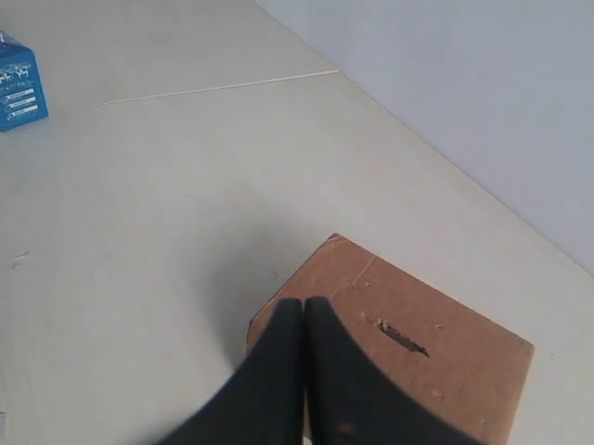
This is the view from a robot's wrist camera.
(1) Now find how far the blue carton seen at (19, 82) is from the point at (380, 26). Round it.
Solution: Best guess: 23 inches.
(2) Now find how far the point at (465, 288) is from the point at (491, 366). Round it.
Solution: Best guess: 8 inches.
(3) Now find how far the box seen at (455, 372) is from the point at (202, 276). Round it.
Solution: Best guess: 11 inches.
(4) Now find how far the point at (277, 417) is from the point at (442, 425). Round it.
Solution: Best guess: 1 inch.
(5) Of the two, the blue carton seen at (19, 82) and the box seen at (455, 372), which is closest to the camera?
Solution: Going with the box.
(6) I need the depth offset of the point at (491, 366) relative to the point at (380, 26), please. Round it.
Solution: Estimated -18 inches.
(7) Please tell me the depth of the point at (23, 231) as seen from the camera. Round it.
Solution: I'd estimate 21 inches.
